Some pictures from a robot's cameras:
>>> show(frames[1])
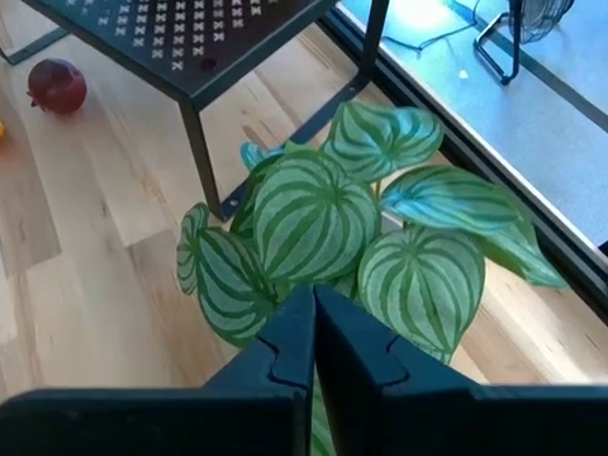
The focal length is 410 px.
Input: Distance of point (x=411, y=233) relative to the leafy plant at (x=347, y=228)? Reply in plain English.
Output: 2.7 cm or so.
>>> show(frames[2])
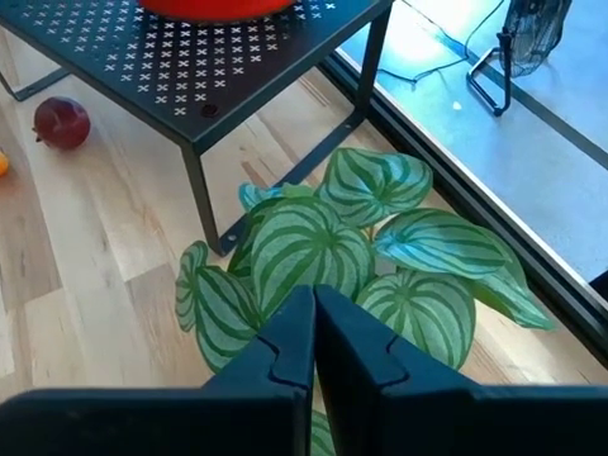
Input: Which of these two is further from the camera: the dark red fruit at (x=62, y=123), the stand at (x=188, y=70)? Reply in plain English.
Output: Probably the dark red fruit.
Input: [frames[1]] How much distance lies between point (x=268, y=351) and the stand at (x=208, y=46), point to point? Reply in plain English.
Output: approx 20.5 cm
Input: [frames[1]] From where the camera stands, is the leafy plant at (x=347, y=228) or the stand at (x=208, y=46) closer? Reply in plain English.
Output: The leafy plant is in front.
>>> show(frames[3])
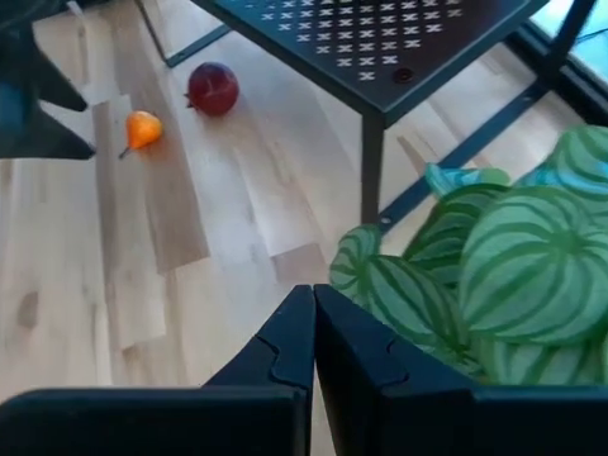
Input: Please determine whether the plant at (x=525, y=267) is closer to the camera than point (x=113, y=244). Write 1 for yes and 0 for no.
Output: 1
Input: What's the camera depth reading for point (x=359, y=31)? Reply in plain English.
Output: The camera is 22.2 cm from point (x=359, y=31).
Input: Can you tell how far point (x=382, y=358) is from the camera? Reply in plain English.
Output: Roughly 6.7 cm.
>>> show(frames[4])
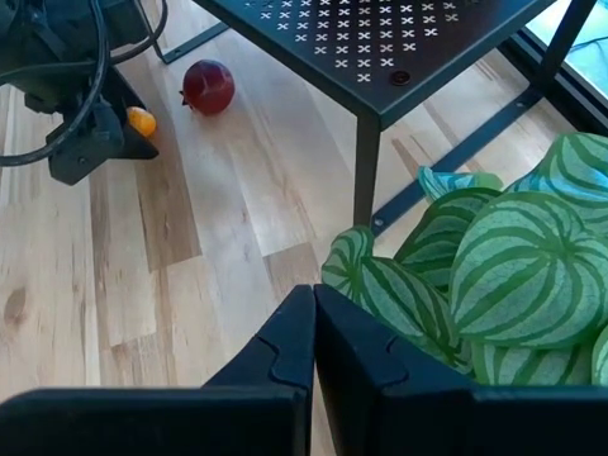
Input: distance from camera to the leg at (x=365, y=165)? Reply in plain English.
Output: About 23.4 cm.
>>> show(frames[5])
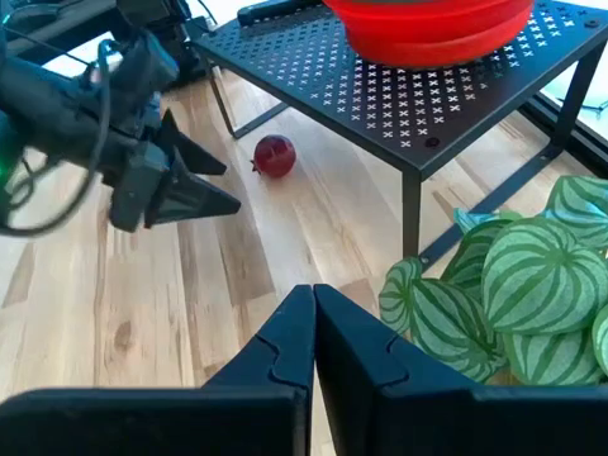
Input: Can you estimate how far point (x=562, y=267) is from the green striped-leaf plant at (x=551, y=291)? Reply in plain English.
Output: The distance is about 1.3 cm.
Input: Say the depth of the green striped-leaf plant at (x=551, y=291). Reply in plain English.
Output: Its depth is about 20.5 cm.
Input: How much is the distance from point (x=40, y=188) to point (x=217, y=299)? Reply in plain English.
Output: 36.4 cm or so.
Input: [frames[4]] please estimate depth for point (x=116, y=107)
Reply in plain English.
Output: It's 29.8 cm away.
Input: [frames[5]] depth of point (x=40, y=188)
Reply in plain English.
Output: Close to 56.7 cm.
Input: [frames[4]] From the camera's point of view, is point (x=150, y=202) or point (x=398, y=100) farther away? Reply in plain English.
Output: That's point (x=150, y=202).
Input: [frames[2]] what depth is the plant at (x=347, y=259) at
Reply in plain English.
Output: 18.4 cm from the camera.
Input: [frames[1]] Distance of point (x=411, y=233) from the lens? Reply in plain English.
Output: Roughly 17.8 cm from the viewpoint.
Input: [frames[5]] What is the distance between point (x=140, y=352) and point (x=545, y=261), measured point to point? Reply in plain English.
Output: Around 32.9 cm, point to point.
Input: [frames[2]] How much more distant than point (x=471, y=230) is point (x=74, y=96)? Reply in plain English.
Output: My estimate is 24.0 cm.
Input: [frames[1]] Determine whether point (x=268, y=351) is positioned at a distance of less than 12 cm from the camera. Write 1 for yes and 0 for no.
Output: 1
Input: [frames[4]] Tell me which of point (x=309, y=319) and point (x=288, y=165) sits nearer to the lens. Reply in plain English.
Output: Point (x=309, y=319), I think.
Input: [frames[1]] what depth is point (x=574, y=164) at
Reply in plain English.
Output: Point (x=574, y=164) sits about 147.8 cm away.
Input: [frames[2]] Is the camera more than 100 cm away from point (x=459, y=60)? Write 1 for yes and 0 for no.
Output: 1
